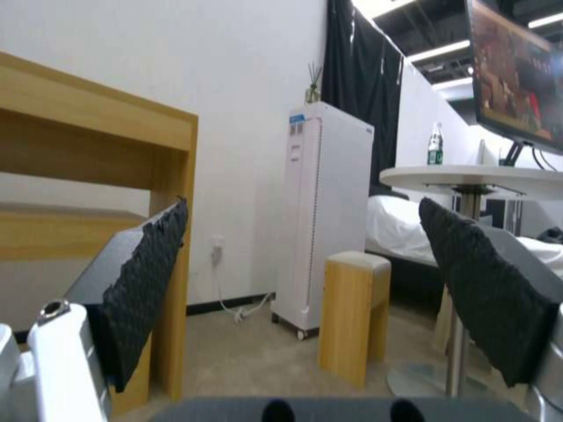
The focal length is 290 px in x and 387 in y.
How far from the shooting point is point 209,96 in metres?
1.62

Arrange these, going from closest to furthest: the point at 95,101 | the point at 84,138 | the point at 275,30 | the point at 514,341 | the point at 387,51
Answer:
1. the point at 514,341
2. the point at 95,101
3. the point at 84,138
4. the point at 275,30
5. the point at 387,51

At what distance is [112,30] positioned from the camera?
1.31m

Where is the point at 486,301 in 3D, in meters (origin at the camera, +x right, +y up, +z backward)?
(0.062, -0.021, -0.086)

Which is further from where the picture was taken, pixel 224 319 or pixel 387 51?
pixel 387 51

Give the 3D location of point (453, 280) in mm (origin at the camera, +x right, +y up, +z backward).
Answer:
(61, -19, -101)

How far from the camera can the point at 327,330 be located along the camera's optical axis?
120.3 centimetres

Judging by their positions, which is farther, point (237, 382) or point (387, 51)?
point (387, 51)

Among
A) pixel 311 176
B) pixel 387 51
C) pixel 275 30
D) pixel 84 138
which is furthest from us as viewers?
pixel 387 51

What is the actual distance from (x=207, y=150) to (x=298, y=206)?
0.60 m

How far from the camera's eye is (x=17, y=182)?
1.15 m

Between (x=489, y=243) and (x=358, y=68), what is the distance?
8.515ft

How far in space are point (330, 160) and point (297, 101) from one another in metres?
0.75

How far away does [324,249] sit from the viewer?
1.46 meters

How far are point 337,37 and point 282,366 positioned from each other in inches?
72.21

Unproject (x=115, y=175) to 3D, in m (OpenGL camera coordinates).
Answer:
(-0.657, 0.108, -1.107)

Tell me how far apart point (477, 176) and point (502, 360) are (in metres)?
0.95

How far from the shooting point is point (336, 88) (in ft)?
7.19

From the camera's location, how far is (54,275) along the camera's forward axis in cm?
125.2

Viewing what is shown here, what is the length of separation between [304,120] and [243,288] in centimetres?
90.1

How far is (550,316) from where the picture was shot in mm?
69

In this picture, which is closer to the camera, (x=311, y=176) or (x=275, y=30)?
(x=311, y=176)

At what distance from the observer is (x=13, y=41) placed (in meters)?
1.11
